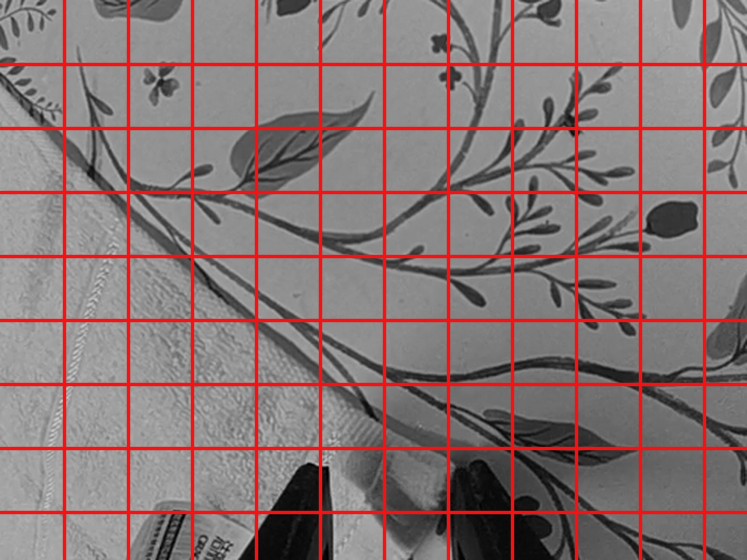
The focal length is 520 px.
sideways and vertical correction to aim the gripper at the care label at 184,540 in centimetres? 5.3 left, 3.5 down
